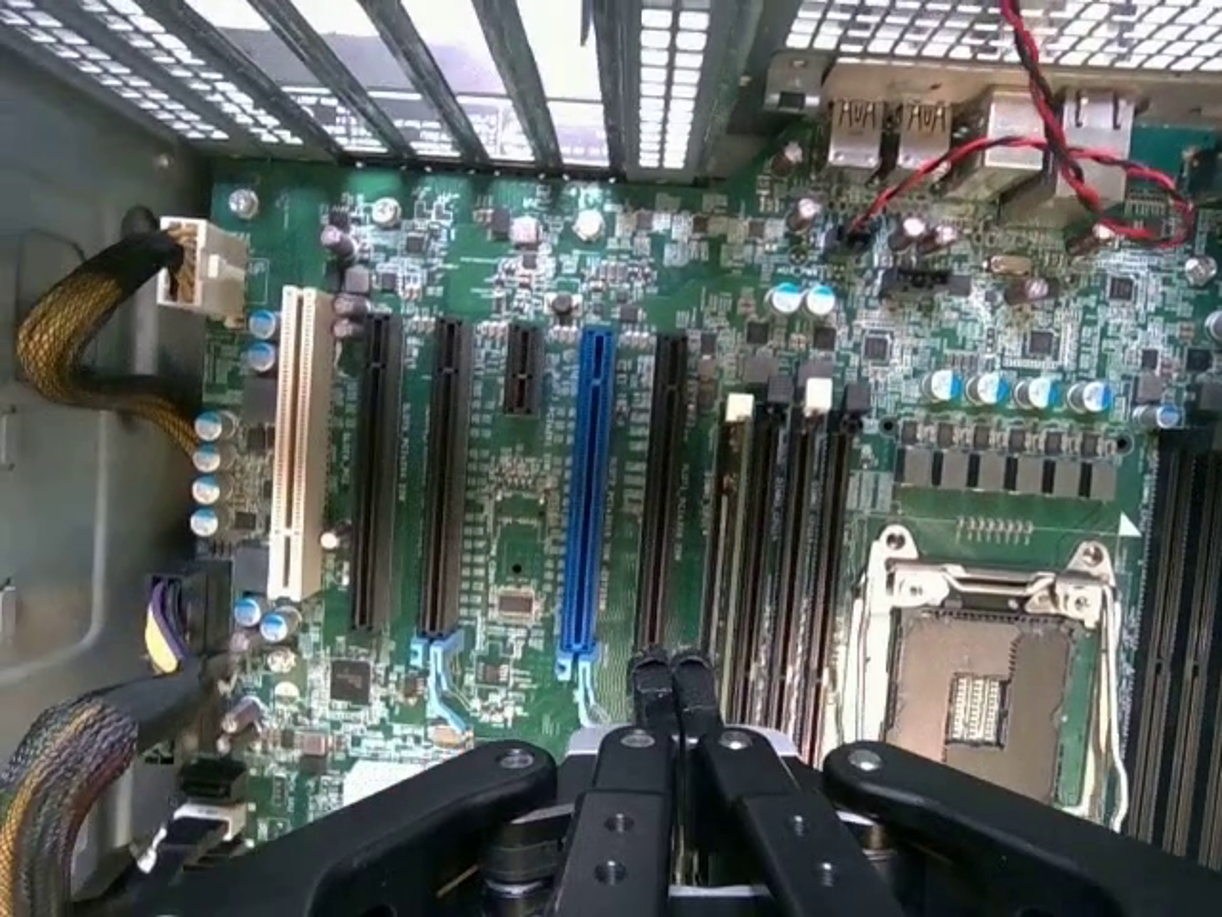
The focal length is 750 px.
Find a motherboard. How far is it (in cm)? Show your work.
Pixel: (531, 430)
Opposite edges: (194, 491), (1155, 471)
Apparent size = √((1155 - 194)² + (491 - 471)²) = 961 px
Actual size ≈ 27.1 cm
Depth = focal length × actual size / apparent size = 750 × 27.1 / 961 = 21.1 cm
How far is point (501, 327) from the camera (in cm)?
21.5
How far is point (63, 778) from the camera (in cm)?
14.3
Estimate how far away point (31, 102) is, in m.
0.16
